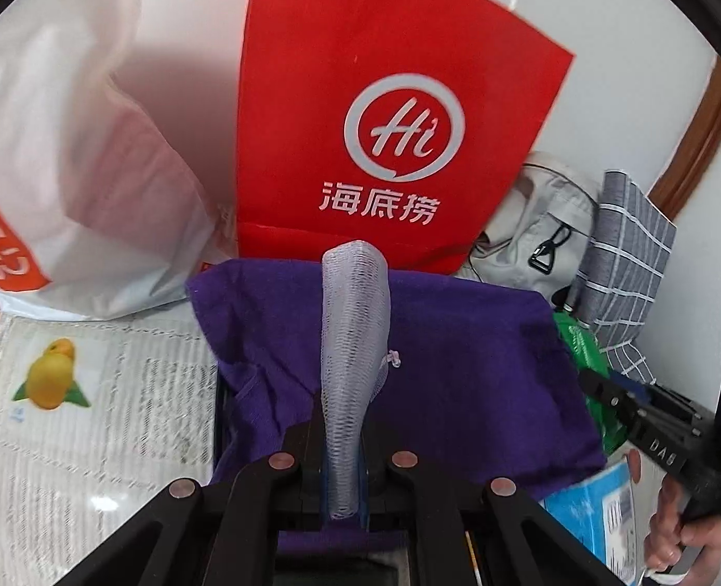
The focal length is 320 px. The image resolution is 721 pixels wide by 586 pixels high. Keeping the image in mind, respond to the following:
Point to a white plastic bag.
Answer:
[48,137]

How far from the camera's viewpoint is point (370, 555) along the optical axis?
0.455ft

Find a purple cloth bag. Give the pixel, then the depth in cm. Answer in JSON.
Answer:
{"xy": [474, 371], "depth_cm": 27.7}

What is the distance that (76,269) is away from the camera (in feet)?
0.45

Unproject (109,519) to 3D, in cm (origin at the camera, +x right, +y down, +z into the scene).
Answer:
(-16.5, 14.8, 12.0)

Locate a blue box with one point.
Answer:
(599, 517)

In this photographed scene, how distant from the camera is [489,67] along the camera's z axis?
0.531 feet

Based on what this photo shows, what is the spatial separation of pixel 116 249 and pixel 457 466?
286 millimetres

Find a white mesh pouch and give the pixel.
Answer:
(352, 330)

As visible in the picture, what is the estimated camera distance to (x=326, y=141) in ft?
0.65

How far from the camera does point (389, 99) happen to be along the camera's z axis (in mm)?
178

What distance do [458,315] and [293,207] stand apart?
0.19 meters

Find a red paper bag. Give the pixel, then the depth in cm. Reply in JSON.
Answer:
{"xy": [386, 111], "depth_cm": 18.5}

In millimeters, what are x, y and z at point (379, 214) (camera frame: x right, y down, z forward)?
(16, -64, 254)

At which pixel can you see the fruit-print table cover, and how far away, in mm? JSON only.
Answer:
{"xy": [84, 423], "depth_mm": 152}

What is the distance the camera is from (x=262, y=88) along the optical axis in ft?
0.53

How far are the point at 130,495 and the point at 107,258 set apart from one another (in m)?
0.16

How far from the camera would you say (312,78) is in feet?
0.53

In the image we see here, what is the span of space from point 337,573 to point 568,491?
208mm

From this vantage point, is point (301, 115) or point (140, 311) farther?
point (140, 311)

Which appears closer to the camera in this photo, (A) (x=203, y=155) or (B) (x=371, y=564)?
(B) (x=371, y=564)

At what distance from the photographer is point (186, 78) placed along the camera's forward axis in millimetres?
213

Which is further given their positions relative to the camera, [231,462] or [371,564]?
[231,462]
